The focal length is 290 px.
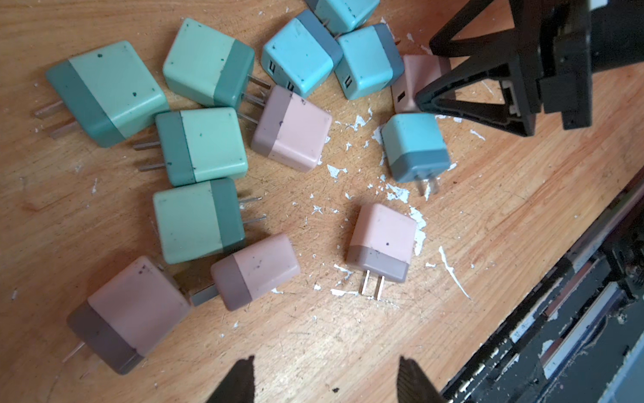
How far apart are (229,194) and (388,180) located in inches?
5.15

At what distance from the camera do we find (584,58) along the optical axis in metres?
0.158

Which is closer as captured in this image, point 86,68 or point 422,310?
point 86,68

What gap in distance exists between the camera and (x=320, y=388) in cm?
20.1

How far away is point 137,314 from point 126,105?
0.107m

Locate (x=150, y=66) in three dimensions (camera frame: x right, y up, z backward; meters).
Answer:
(-0.114, 0.084, -0.194)

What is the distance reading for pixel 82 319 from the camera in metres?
0.144

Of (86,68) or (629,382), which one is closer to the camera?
(86,68)

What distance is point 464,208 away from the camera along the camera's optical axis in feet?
0.864

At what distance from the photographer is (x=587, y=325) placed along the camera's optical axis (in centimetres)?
29.7

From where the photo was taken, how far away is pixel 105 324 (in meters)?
0.146

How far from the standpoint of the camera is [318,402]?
200 millimetres

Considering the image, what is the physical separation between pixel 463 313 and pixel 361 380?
4.15 inches

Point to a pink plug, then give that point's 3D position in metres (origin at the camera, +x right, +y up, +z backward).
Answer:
(132, 312), at (-0.099, -0.054, -0.150)

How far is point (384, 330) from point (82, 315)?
0.191 meters

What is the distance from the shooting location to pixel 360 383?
21.1 centimetres

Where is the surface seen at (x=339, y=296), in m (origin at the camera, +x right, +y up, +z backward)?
(0.013, -0.066, -0.215)

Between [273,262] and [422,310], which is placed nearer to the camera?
[273,262]
